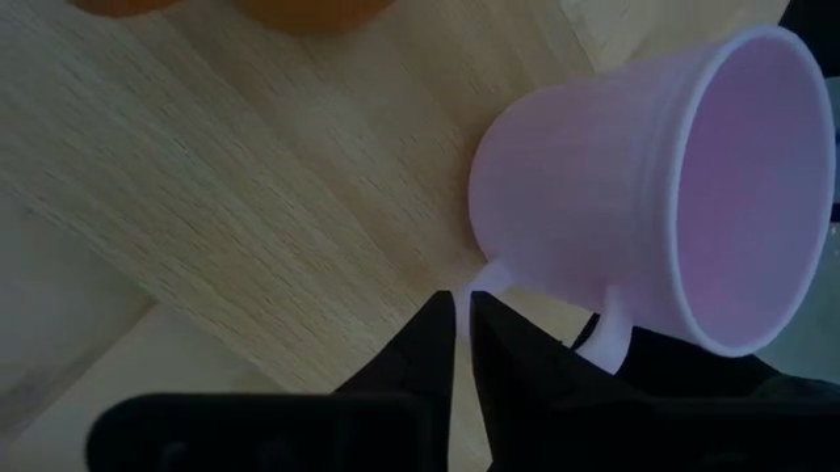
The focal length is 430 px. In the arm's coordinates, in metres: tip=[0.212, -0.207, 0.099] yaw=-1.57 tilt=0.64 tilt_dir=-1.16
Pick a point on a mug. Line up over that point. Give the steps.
Mug: pixel (651, 175)
Where the gripper would land: (352, 274)
Gap right in the picture ≈ 0.035 m
Gap up in the picture ≈ 0.035 m
Picture right, in the arm's axes = (cos(yaw), sin(yaw)) = (cos(-1.57), sin(-1.57)) = (0.001, -1.000)
Picture up, in the arm's axes = (-sin(yaw), cos(yaw)) = (1.000, 0.001)
Move = gap right * picture right + gap up * picture up = 0.035 * (0.001, -1.000) + 0.035 * (1.000, 0.001) = (0.035, -0.035) m
Goal = tip + move = (0.212, -0.207) + (0.035, -0.035) = (0.247, -0.242) m
Length of the move = sqrt(0.035^2 + (-0.035)^2) = 0.049 m
Lined up to begin with (within 0.02 m)? 0.049 >= 0.02, so no
